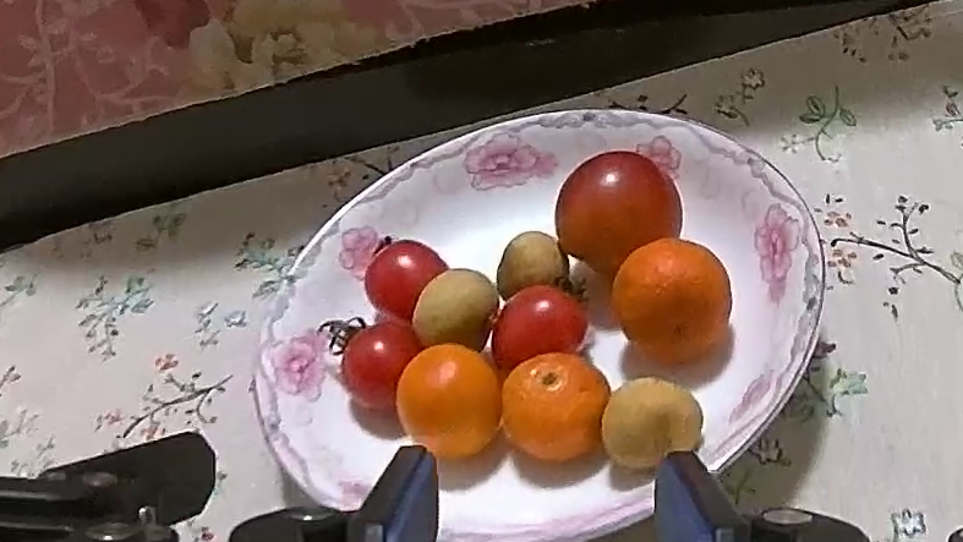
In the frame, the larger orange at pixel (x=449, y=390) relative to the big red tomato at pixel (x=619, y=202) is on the left.
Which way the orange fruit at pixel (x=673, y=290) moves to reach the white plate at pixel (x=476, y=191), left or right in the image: left.
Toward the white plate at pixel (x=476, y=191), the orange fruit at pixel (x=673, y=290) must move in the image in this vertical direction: up.
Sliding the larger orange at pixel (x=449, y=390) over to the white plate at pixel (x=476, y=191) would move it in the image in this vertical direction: up.
